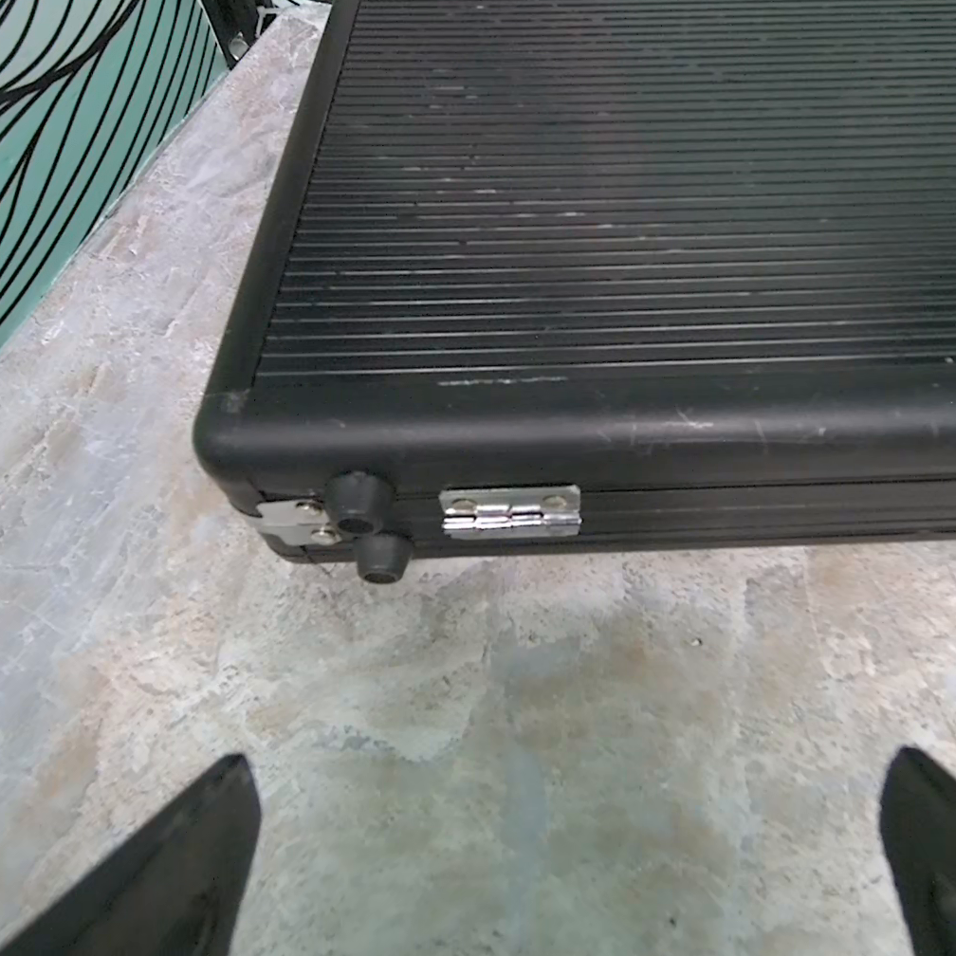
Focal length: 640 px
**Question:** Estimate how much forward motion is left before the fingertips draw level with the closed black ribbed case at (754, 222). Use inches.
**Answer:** About 4.6 inches

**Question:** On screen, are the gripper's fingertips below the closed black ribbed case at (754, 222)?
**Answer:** Yes

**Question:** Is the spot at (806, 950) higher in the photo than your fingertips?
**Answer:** No

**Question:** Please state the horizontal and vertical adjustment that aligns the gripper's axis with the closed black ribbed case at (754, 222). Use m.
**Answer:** 0.051 metres right / 0.050 metres up

